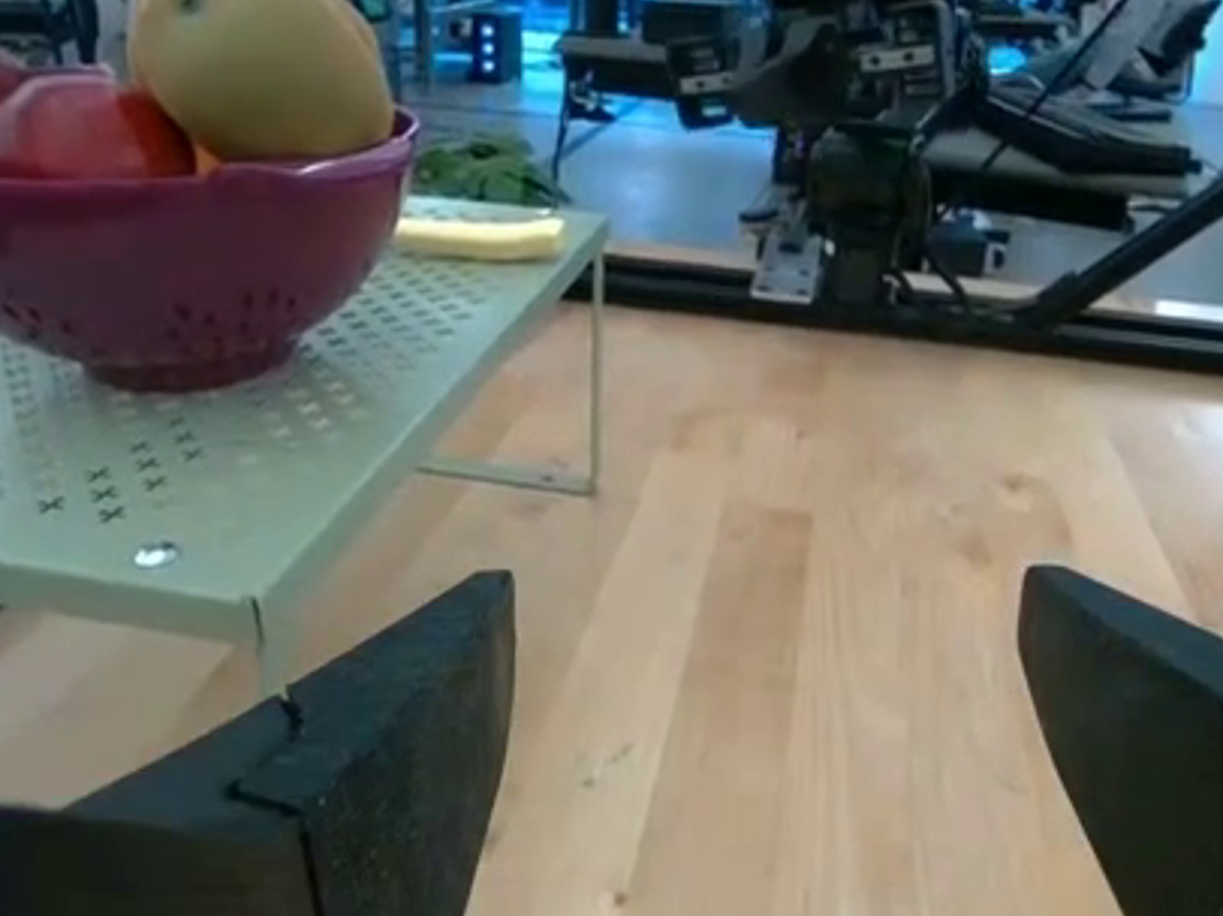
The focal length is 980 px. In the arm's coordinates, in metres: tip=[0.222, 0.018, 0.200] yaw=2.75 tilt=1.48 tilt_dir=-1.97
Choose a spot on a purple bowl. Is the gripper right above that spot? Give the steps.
Purple bowl: pixel (167, 275)
Where the gripper would land: below the image
Gap right in the image: about -0.131 m
Gap up in the image: about 0.135 m
Image right, in the arm's axes = (cos(yaw), sin(yaw)) = (cos(2.75), sin(2.75)) = (-0.924, 0.382)
Image up, in the arm's axes = (-sin(yaw), cos(yaw)) = (-0.382, -0.924)
Move = gap right * image right + gap up * image up = -0.131 * (-0.924, 0.382) + 0.135 * (-0.382, -0.924) = (0.069, -0.175) m
New position = tip + move = (0.222, 0.018) + (0.069, -0.175) = (0.291, -0.157) m
Distance to move = sqrt(0.069^2 + (-0.175)^2) = 0.188 m
Lined up (within 0.02 m)? 0.188 >= 0.02, so no
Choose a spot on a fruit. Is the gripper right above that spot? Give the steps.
Fruit: pixel (254, 58)
Where the gripper would land: below the image
Gap right in the image: about -0.110 m
Gap up in the image: about 0.149 m
Image right, in the arm's axes = (cos(yaw), sin(yaw)) = (cos(2.75), sin(2.75)) = (-0.924, 0.382)
Image up, in the arm's axes = (-sin(yaw), cos(yaw)) = (-0.382, -0.924)
Move = gap right * image right + gap up * image up = -0.110 * (-0.924, 0.382) + 0.149 * (-0.382, -0.924) = (0.045, -0.180) m
New position = tip + move = (0.222, 0.018) + (0.045, -0.180) = (0.267, -0.162) m
Distance to move = sqrt(0.045^2 + (-0.180)^2) = 0.186 m
Lined up (within 0.02 m)? 0.186 >= 0.02, so no
